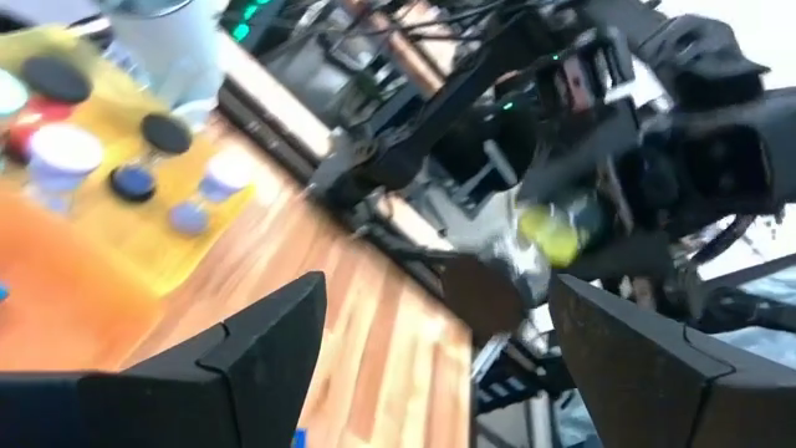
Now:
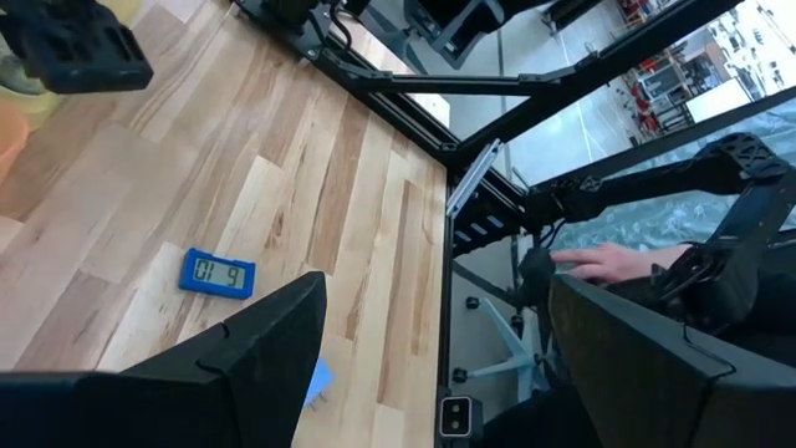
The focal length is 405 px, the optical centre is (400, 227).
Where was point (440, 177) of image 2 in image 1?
[466, 339]
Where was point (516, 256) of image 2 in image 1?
[531, 409]
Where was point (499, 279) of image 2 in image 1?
[515, 438]
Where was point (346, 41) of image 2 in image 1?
[389, 213]
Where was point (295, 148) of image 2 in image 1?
[343, 314]
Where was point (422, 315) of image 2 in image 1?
out of view
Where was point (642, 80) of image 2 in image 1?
hidden
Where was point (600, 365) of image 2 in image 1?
on the gripper
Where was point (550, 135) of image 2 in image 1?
hidden
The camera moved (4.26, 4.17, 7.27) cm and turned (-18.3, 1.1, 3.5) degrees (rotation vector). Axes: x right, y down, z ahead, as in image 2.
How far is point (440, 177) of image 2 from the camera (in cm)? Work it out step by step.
In image 1: (466, 339)
Lens distortion: small
Corrected for the turn = (466, 339) rotated by (18.3, -1.1, -3.5) degrees = (458, 203)
Parallax in y = 203 - 177 = 26 px
Pixels from centre = 203 - 227 = -24 px
Depth = (focal length * move down - pixels from centre * move ahead) / parallax = (405 * 4.17 - (-24) * 7.27) / 26 = (1688.85 - (-174.48)) / 26 = 1863.33 / 26 = 71.7 cm
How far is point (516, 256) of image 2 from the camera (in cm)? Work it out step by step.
In image 1: (531, 409)
Lens distortion: small
Corrected for the turn = (531, 409) rotated by (18.3, -1.1, -3.5) degrees = (518, 261)
Parallax in y = 261 - 256 = 5 px, too small to triangulate
Estimated depth ~ 251.8 cm
